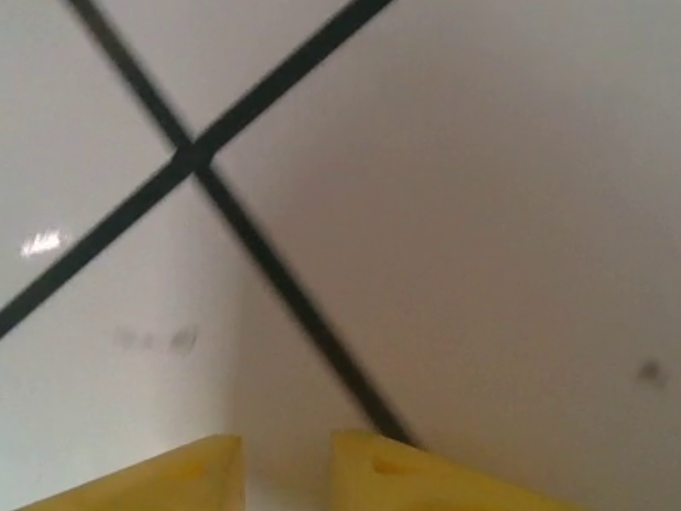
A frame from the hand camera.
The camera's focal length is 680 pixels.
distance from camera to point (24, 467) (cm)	11
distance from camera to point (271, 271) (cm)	10
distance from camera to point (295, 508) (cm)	10
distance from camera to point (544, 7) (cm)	8
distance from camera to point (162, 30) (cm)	9
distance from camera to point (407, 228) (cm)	9
